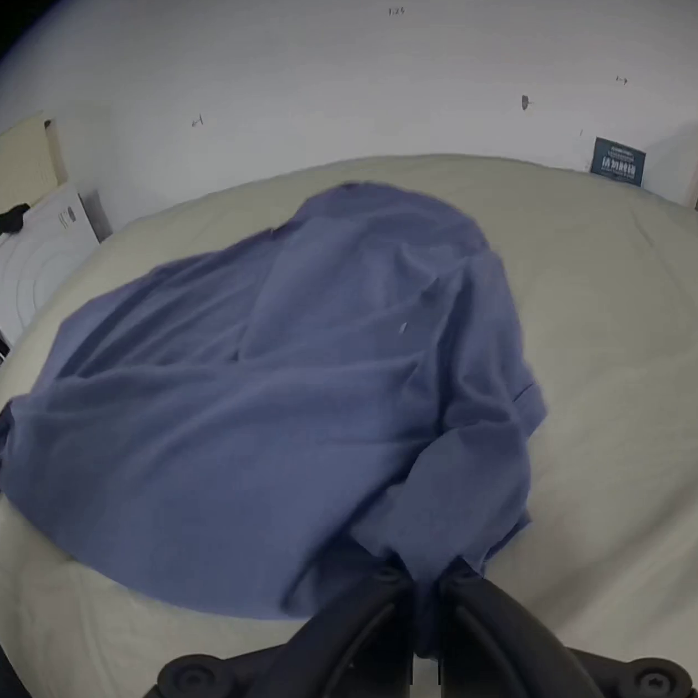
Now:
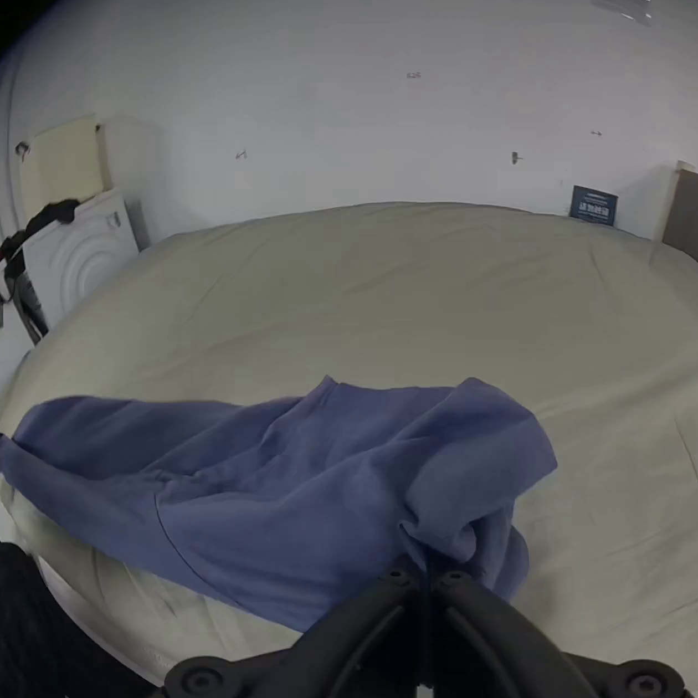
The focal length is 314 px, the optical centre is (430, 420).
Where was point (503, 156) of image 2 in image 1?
[508, 101]
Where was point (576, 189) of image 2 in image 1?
[599, 142]
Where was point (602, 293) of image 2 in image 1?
[671, 294]
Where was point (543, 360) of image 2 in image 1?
[618, 454]
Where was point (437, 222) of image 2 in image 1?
[432, 178]
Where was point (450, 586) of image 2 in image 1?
on the gripper
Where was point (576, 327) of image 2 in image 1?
[655, 366]
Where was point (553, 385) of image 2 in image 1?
[635, 513]
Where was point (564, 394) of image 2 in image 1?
[651, 531]
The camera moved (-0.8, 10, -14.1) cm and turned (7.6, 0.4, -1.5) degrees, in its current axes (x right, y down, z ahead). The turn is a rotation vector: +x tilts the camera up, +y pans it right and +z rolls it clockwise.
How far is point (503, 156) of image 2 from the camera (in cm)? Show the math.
Match in image 1: (508, 101)
Lens distortion: too large to triangulate
Depth ~ 78.1 cm
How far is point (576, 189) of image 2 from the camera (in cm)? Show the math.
Match in image 1: (599, 142)
Lens distortion: too large to triangulate
Depth ~ 82.8 cm
